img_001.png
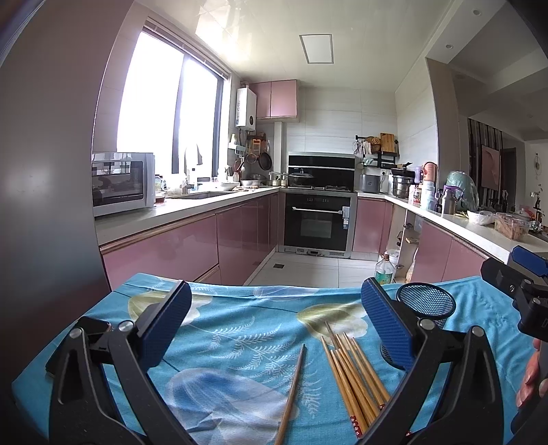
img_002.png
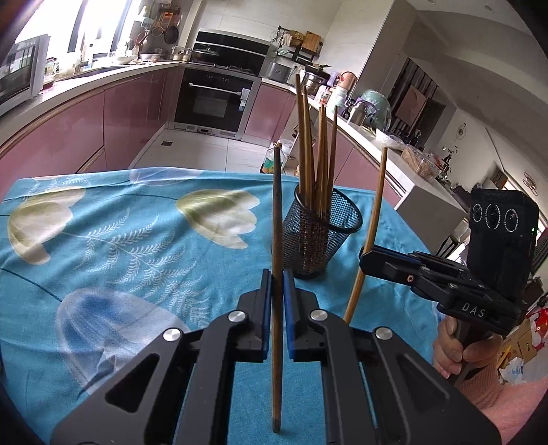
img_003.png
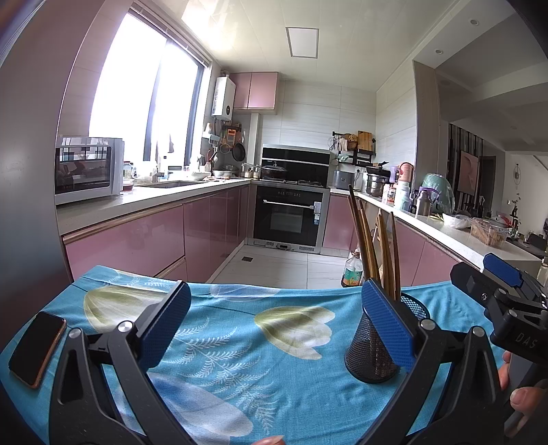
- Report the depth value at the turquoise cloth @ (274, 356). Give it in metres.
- Around 0.24 m.
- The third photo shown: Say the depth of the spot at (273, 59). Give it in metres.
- Around 1.93 m.
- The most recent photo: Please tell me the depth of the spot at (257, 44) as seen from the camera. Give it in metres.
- Around 1.61 m.
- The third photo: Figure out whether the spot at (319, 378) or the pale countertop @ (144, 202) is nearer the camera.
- The spot at (319, 378).
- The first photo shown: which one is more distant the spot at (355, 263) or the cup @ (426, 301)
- The spot at (355, 263).
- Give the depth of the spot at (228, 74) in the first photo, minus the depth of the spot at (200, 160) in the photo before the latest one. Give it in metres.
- 0.30 m.
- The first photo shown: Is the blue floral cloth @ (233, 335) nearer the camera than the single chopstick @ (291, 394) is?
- No.
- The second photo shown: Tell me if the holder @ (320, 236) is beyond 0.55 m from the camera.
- No.
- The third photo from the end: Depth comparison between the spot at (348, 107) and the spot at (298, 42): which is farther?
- The spot at (348, 107).
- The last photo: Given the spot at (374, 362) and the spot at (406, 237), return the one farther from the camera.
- The spot at (406, 237).
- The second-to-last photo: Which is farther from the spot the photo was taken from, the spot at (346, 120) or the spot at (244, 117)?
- The spot at (244, 117).
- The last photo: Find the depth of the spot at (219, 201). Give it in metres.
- Around 1.57 m.
